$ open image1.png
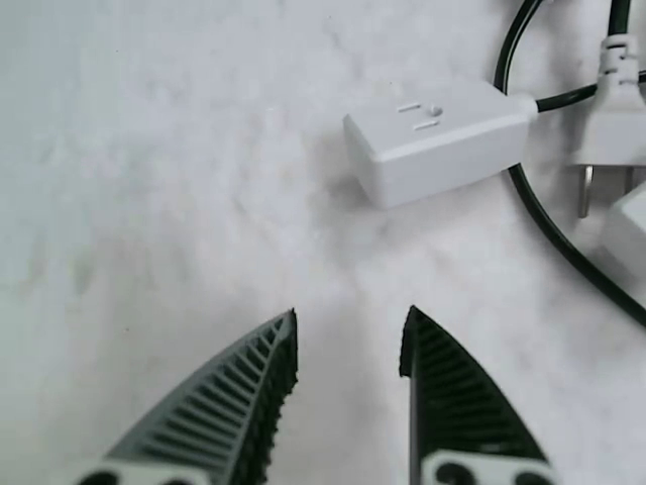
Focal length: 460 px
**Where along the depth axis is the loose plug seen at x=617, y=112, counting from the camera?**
Roughly 12.4 centimetres.

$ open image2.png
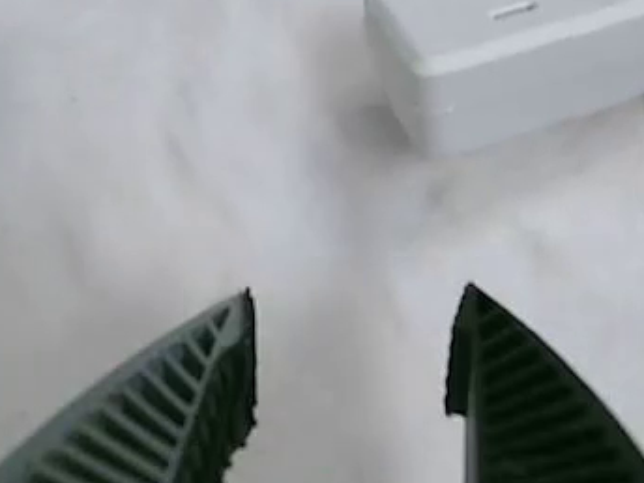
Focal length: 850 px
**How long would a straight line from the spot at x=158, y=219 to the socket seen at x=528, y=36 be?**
Roughly 7.3 centimetres.

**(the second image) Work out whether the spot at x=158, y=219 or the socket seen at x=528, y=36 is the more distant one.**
The spot at x=158, y=219.

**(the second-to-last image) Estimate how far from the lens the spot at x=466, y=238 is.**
Roughly 13.4 centimetres.

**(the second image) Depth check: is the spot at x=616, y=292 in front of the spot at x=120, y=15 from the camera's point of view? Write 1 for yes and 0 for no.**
1

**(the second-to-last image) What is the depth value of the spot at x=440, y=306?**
Roughly 13.2 centimetres.

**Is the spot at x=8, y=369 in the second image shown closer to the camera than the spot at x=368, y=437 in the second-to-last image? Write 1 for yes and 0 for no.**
0

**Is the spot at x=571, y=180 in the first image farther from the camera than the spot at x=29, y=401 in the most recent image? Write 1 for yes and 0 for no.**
0

